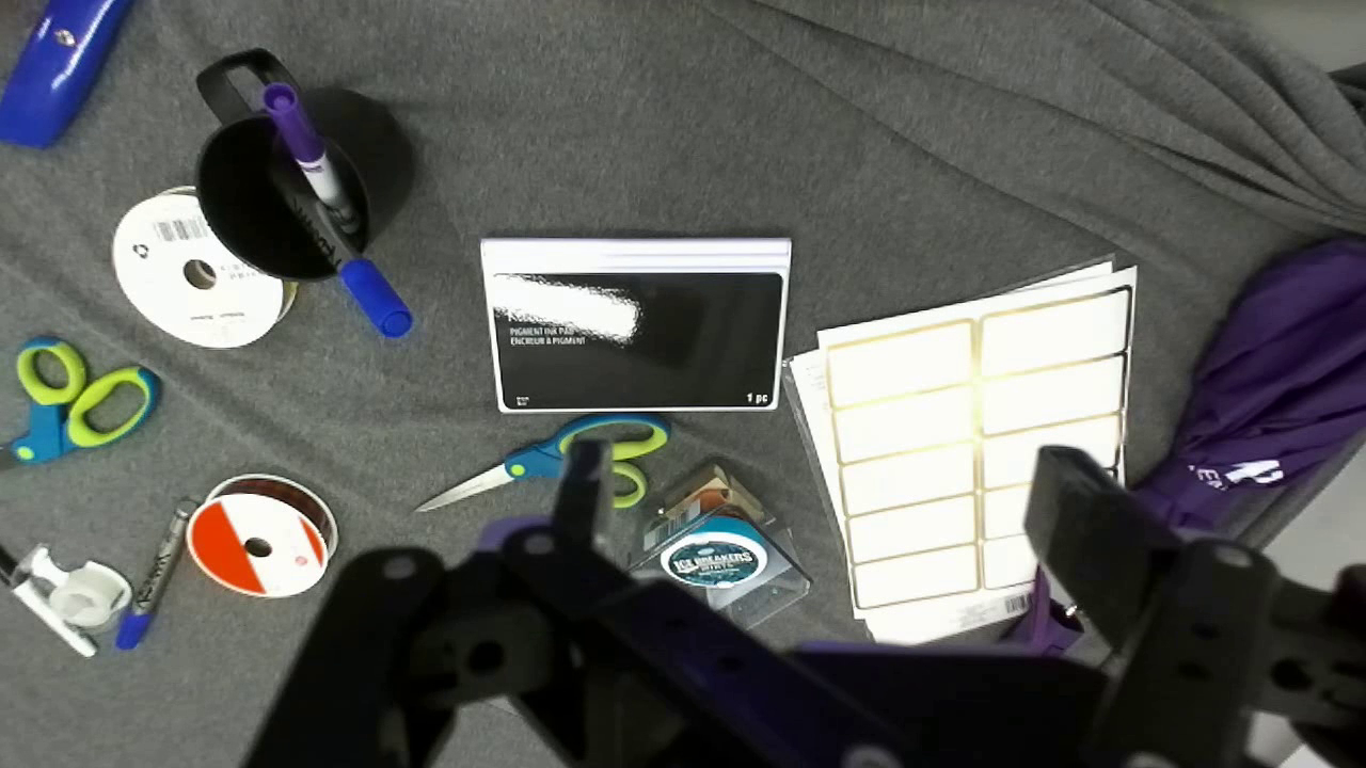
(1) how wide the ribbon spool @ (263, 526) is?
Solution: 99 millimeters or so.
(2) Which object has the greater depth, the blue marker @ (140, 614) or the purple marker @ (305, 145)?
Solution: The more distant is the blue marker.
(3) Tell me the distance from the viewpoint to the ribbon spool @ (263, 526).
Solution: Roughly 588 millimeters from the viewpoint.
